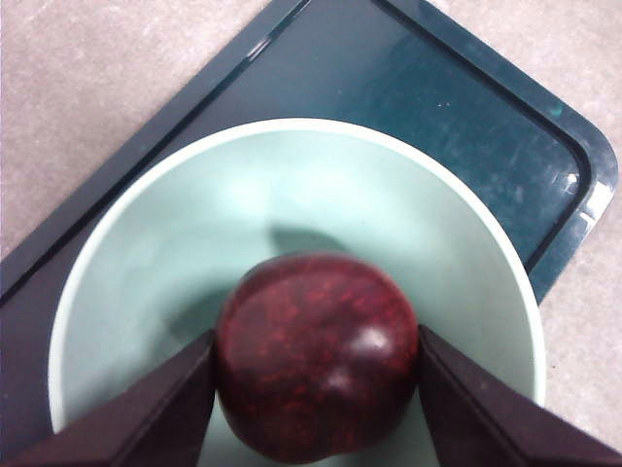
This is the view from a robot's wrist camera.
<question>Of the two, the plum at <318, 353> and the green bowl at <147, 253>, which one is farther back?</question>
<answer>green bowl</answer>
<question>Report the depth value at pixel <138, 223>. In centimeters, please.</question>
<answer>11.9</answer>
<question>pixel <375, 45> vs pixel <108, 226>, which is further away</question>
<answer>pixel <375, 45></answer>
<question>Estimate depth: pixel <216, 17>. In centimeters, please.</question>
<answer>19.8</answer>
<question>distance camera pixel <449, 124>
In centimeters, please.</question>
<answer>18.7</answer>
